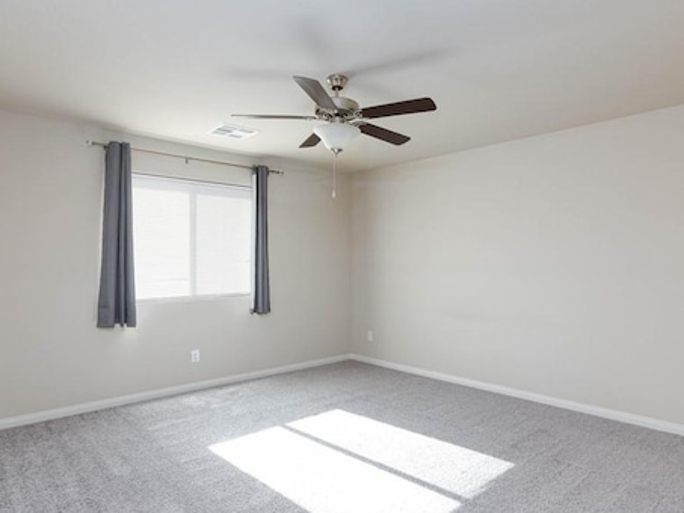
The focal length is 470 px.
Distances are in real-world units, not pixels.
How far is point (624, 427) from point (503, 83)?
2.85 metres

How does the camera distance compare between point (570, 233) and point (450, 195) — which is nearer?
point (570, 233)

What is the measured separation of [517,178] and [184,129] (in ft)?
10.5

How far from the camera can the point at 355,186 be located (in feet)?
20.8

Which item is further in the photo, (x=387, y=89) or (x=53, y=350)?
(x=53, y=350)

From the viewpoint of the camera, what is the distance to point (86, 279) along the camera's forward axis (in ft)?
13.9

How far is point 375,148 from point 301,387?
2.63 m

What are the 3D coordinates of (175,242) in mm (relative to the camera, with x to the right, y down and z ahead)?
(-1684, -141, 4819)

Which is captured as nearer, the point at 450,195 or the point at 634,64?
the point at 634,64

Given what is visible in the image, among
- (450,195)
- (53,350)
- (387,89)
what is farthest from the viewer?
(450,195)

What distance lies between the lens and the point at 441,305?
5.28 m

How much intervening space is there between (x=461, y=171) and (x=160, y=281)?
333cm

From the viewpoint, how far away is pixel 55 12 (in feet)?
7.73

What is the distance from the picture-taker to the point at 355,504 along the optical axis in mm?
2523

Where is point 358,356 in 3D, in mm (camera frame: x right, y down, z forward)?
(233, 1362, 6258)

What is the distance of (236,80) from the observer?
10.3ft

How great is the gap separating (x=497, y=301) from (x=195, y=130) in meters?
3.38

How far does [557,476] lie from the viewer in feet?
9.19

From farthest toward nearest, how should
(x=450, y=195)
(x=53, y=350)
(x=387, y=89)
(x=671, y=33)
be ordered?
(x=450, y=195), (x=53, y=350), (x=387, y=89), (x=671, y=33)

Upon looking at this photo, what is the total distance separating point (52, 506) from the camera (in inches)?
100

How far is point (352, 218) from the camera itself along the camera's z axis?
20.9 feet

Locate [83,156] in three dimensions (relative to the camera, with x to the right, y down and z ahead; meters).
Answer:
(-2.27, -0.88, 4.23)

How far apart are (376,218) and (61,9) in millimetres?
4180
